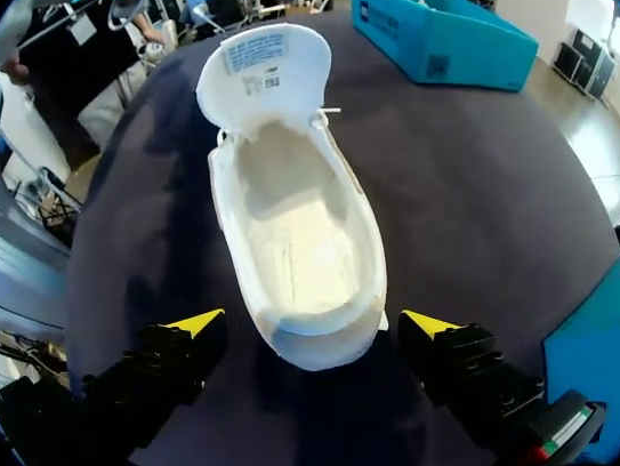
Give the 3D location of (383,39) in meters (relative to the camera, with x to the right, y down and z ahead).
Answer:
(0.144, -0.385, 0.347)

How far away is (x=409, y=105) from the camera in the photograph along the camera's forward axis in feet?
0.956

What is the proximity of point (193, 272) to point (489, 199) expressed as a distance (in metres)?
0.334

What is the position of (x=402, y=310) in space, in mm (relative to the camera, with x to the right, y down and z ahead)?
(79, 66, 188)

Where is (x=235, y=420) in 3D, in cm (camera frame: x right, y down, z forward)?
(-6.8, 17.0, 16.1)

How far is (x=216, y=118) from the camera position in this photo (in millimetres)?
118

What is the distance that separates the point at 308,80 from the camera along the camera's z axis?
0.126m

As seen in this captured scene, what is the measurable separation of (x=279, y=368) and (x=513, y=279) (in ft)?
0.799

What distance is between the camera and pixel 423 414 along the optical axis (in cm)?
14.6

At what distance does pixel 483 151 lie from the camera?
0.245 meters

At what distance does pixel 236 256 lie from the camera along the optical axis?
0.122 m

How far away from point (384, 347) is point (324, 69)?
0.681 ft

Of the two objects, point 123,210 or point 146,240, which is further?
point 123,210

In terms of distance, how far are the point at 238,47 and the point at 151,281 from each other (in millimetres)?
247

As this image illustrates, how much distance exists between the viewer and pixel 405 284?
0.196 metres

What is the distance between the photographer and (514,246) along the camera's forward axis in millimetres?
191

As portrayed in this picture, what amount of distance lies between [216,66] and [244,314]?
191mm

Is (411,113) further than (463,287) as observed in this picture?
Yes

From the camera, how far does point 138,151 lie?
0.331 m

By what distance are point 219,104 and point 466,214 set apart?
0.799ft

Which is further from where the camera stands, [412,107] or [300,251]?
[412,107]

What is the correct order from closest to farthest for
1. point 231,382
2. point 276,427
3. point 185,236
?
point 276,427 < point 231,382 < point 185,236

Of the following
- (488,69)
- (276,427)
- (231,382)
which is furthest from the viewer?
(488,69)
